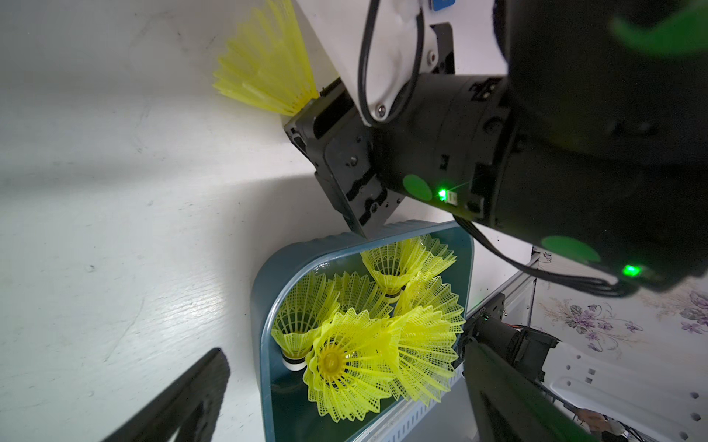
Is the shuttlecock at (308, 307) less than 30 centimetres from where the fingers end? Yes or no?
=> yes
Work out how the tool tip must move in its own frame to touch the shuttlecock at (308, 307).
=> left by 3.7 centimetres, down by 8.0 centimetres, forward by 10.3 centimetres
